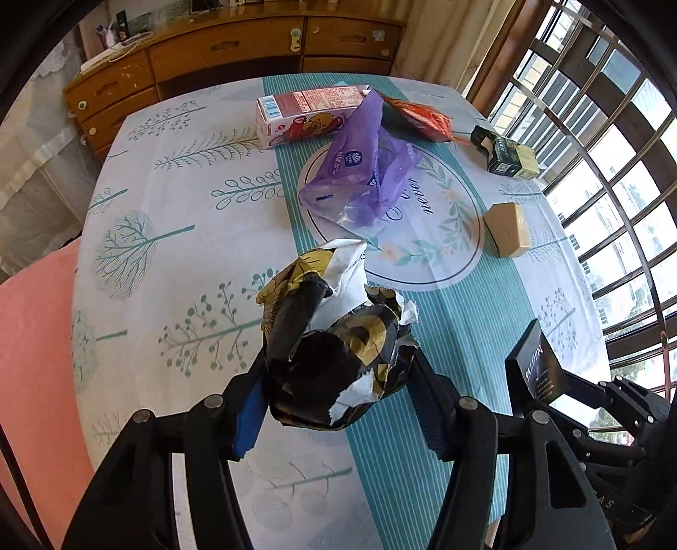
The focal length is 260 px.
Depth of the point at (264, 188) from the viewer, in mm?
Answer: 230
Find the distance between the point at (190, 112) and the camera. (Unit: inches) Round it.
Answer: 11
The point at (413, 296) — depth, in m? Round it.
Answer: 0.21
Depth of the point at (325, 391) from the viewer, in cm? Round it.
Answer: 8
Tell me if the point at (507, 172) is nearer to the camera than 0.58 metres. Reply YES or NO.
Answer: YES
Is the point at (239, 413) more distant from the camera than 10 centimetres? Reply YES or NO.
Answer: NO
